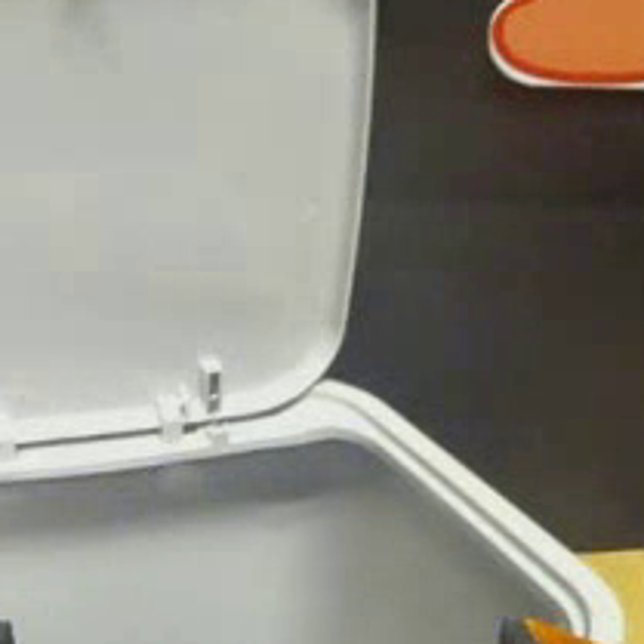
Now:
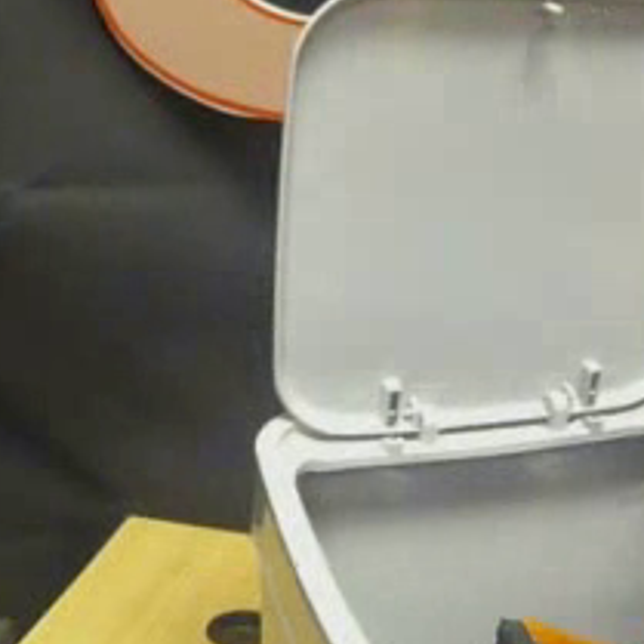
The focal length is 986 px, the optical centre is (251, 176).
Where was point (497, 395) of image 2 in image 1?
[92, 401]
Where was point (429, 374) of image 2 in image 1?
[2, 376]
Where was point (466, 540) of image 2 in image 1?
[90, 567]
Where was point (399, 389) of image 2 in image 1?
out of view
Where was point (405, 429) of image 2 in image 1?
out of view
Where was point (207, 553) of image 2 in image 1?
out of view
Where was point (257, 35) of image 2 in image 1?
out of view
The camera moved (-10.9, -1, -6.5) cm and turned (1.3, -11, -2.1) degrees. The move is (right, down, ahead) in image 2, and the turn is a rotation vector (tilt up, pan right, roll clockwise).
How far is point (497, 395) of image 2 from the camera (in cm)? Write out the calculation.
Match in image 1: (92, 401)
Lens distortion: too large to triangulate
Depth ≈ 44.1 cm
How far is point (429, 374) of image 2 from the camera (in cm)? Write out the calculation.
Match in image 1: (2, 376)
Lens distortion: too large to triangulate
Depth ≈ 43.0 cm
